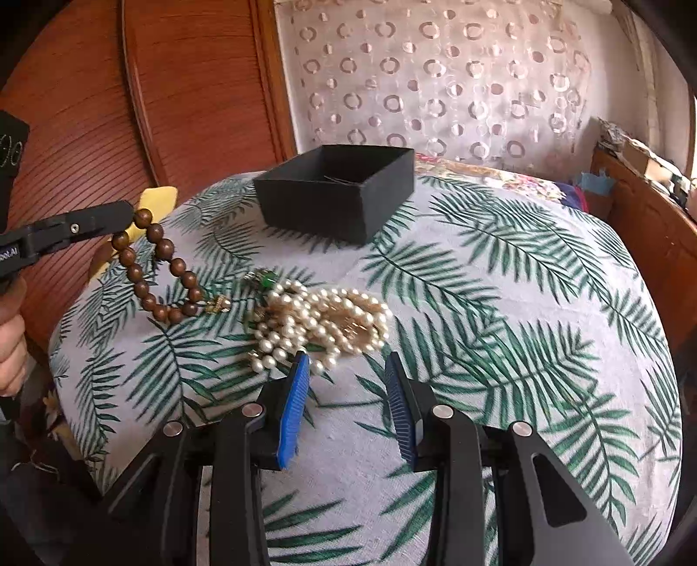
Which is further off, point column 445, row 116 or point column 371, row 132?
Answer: point column 371, row 132
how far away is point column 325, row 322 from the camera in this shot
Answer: 0.5 feet
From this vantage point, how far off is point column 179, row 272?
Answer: 0.5 feet
